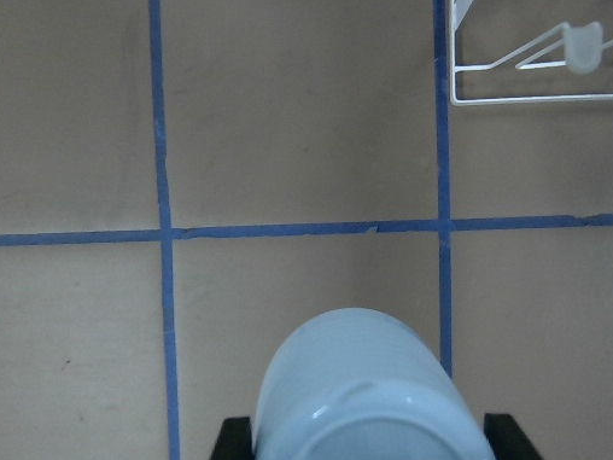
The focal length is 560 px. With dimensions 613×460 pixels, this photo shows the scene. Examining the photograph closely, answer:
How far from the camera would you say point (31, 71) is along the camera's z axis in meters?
0.495

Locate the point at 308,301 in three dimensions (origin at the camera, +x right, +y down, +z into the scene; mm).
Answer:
(2, 61, 480)

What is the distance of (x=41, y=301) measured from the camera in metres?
0.504

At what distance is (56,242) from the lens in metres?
0.500

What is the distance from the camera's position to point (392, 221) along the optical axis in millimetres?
469

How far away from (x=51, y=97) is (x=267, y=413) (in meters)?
0.430

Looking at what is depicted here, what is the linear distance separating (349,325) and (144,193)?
34.4cm

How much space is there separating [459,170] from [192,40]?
0.249 meters

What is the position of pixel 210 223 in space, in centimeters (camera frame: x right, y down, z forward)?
(-8.2, -0.5, 48.5)

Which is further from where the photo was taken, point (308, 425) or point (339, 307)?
point (339, 307)

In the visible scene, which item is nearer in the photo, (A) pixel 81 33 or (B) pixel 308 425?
(B) pixel 308 425

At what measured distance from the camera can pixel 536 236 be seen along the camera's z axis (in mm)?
457

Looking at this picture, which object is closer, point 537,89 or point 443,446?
point 443,446

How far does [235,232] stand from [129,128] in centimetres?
12.7

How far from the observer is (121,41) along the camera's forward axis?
48.5 cm

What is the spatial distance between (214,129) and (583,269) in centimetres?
32.9

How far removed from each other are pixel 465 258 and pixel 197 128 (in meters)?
0.251

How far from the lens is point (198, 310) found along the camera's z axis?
0.490 m

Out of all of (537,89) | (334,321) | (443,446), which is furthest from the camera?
(537,89)

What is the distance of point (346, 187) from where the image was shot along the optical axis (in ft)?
1.547

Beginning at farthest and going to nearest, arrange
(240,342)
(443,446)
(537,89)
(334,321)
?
(240,342) > (537,89) > (334,321) > (443,446)

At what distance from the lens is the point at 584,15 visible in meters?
0.443

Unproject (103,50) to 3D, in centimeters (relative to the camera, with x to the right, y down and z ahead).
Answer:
(-17.3, -15.3, 48.7)
